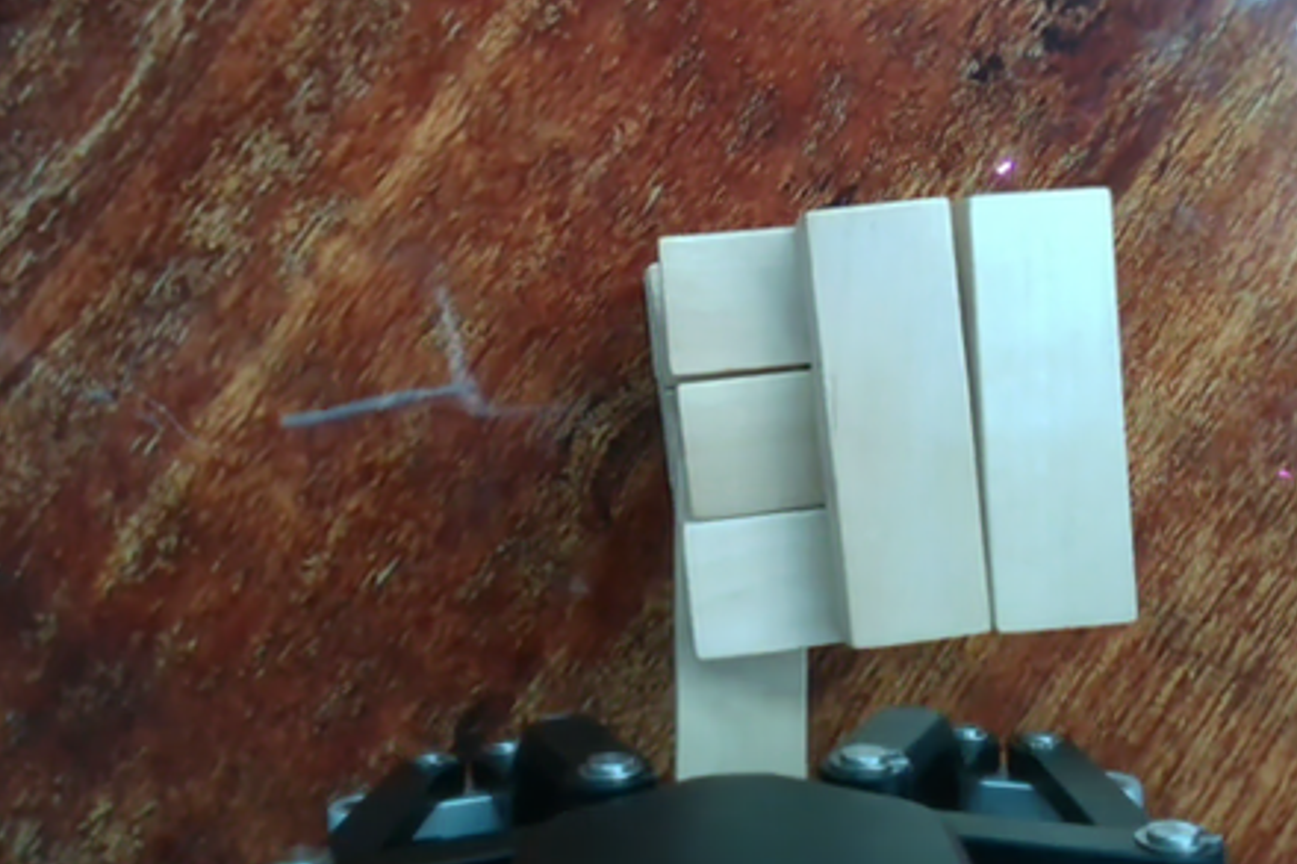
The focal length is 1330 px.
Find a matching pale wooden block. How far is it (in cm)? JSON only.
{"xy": [1036, 237], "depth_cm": 22.9}
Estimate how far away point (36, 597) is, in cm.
31.1
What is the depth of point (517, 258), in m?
0.323
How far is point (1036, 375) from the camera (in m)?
0.229
